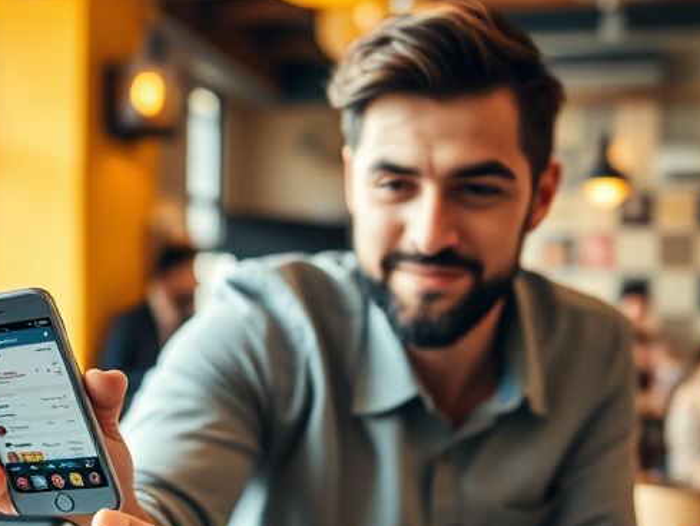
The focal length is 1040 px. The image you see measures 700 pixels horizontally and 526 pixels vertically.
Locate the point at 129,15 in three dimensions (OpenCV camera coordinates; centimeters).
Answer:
(-133, -148, 639)

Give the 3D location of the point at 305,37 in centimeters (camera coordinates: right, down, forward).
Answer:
(-37, -184, 880)

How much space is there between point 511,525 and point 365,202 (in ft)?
1.67

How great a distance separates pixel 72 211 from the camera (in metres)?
5.76

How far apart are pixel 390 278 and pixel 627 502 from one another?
47 centimetres

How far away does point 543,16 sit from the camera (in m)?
8.52

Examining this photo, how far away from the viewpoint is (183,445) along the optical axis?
128 cm

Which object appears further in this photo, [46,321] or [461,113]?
[461,113]

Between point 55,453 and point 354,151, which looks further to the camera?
point 354,151

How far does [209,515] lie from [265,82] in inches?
308

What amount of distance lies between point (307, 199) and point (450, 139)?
7987 millimetres

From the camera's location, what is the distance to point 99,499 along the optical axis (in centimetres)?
95

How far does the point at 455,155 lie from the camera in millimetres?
1448

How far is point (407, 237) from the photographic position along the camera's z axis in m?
1.47

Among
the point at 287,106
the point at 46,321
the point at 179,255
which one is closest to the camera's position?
the point at 46,321

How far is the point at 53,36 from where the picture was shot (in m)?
5.91

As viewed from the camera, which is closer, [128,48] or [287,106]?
[128,48]

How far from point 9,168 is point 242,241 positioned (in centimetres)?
157

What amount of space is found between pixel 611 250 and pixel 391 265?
24.2 feet

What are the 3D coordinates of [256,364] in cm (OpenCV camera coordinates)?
(-13, 14, 146)

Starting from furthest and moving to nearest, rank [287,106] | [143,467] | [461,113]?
[287,106]
[461,113]
[143,467]

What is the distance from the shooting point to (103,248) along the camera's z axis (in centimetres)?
602

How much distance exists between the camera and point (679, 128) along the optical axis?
867 cm
